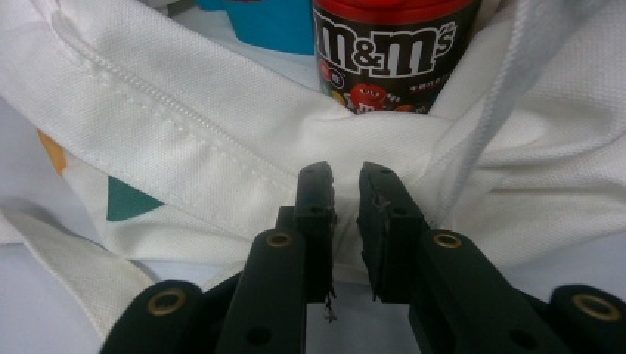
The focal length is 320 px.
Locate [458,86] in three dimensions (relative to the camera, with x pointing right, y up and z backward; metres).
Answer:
(0.052, 0.032, -0.114)

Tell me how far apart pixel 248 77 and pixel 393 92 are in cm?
5.4

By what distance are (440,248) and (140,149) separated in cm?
9.8

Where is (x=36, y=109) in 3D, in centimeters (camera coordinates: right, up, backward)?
(-9.0, 2.2, -10.4)

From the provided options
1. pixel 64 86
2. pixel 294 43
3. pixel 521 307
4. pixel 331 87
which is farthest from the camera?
pixel 294 43

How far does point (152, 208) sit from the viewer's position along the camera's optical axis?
11.5cm

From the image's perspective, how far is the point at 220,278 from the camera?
3.96 inches

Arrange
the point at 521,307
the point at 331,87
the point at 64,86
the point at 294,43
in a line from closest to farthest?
the point at 521,307 < the point at 64,86 < the point at 331,87 < the point at 294,43

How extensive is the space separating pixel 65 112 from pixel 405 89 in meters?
0.12

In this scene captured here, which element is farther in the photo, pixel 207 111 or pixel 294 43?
pixel 294 43

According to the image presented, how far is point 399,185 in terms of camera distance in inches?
3.27

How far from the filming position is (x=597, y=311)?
2.09 inches

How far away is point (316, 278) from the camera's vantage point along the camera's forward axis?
7.7cm

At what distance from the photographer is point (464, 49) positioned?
0.382 feet

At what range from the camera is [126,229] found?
121 mm

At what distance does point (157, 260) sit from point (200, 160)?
4.6cm

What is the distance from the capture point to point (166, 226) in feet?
0.39

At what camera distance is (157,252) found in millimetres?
123

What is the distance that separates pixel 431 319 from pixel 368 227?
0.090 feet

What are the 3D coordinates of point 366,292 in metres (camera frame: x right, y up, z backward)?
(0.019, -0.040, -0.111)

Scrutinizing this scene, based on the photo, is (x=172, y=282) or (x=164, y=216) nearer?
(x=172, y=282)

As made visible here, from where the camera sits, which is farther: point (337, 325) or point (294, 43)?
point (294, 43)
